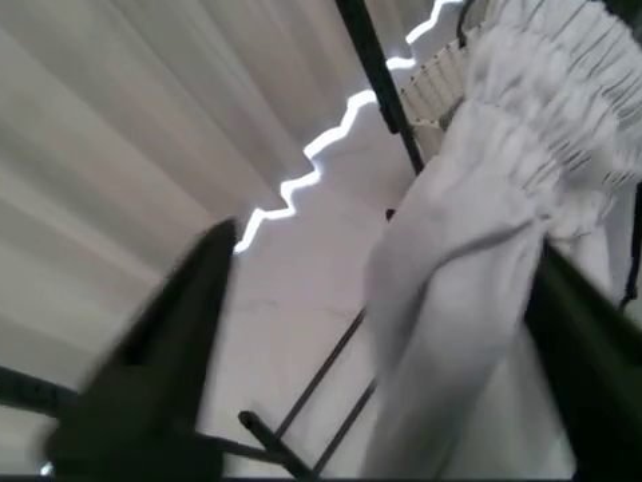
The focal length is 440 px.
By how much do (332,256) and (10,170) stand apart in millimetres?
858

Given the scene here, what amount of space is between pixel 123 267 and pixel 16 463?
0.65m

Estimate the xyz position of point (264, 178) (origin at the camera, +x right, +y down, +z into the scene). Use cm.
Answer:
(-19.0, -20.9, 147.2)

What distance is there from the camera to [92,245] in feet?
3.96

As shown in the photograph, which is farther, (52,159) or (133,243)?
(133,243)

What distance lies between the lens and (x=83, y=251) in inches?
47.11

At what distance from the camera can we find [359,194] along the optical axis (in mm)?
1462

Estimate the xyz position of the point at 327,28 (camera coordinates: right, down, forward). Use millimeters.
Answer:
(21, -708, 1447)

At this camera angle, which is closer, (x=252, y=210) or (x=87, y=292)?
(x=87, y=292)

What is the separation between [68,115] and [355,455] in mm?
1045

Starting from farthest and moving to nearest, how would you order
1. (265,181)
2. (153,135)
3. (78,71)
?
1. (265,181)
2. (153,135)
3. (78,71)

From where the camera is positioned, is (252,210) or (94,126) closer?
(94,126)

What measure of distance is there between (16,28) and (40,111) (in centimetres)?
17.0

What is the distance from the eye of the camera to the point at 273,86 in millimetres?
1387

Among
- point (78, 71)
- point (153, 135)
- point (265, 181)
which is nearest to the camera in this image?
point (78, 71)

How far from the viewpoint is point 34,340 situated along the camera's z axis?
3.889 feet

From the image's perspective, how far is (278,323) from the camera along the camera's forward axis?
4.327 ft

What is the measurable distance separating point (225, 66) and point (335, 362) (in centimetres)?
88.1

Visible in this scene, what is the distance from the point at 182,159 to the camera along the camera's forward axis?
4.253 feet

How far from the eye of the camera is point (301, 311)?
1.31 metres

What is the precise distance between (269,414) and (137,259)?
1.951 ft

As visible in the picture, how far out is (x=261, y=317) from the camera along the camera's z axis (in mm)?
1356

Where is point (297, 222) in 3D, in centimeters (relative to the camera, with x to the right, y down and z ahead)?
(-7.9, -6.2, 151.0)
